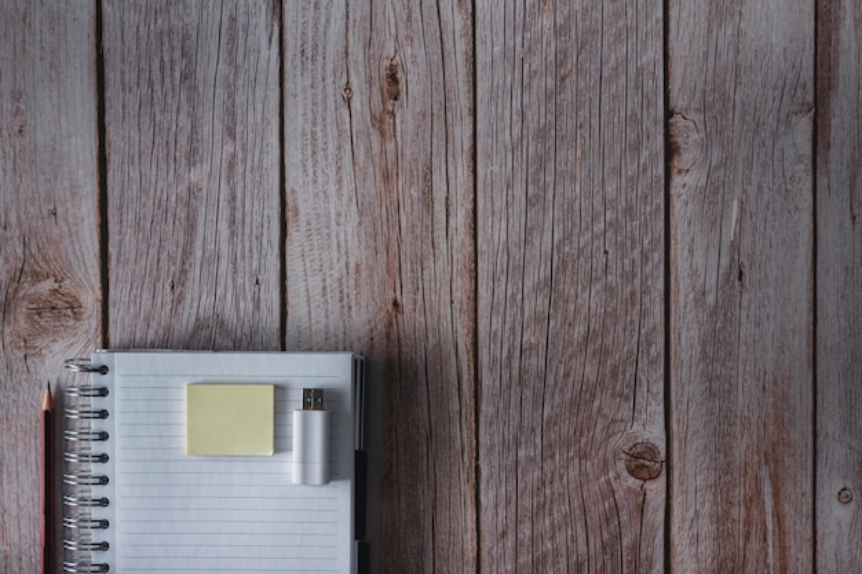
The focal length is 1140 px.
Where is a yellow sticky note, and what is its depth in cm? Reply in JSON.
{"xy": [230, 419], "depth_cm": 63.9}
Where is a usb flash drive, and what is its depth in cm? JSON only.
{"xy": [311, 439], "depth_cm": 63.2}
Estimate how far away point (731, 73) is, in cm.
65.8
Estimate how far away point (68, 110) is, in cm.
66.5
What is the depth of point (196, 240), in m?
0.664
